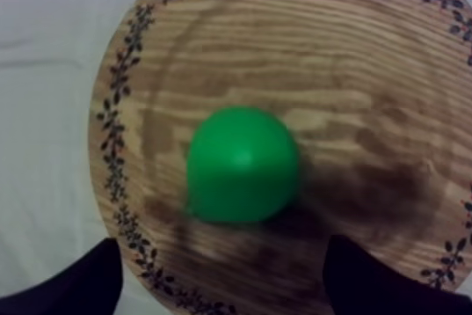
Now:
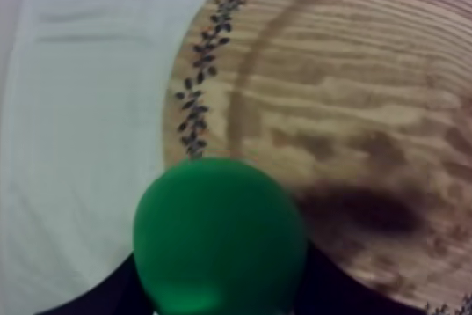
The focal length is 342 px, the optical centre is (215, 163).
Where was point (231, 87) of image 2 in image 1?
[144, 105]
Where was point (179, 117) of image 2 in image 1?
[101, 136]
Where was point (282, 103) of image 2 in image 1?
[189, 117]
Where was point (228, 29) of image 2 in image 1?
[140, 48]
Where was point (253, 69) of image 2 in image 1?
[162, 85]
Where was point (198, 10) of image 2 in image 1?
[114, 33]
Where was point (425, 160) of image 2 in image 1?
[335, 164]
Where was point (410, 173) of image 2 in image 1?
[318, 178]
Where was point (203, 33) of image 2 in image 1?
[118, 55]
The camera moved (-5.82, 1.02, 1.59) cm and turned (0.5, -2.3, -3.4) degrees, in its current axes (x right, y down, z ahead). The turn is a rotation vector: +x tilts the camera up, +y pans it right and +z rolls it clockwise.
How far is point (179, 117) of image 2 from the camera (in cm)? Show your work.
Match in image 1: (101, 136)
Lens distortion: too large to triangulate
Depth by eye ≈ 28.3 cm
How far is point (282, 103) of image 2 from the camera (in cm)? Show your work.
Match in image 1: (189, 117)
Lens distortion: small
With the camera's turn undone = (189, 117) rotated by (-0.5, 2.3, 3.4) degrees = (205, 119)
Shift in x = 205 - 282 = -77 px
Pixels from centre = 205 - 215 = -10 px
Depth = (focal length * move right - pixels from centre * move ahead) / shift = (342 * (-5.82) - (-10) * 1.59) / (-77) = (-1990.44 - (-15.9)) / (-77) = -1974.54 / (-77) = 25.6 cm
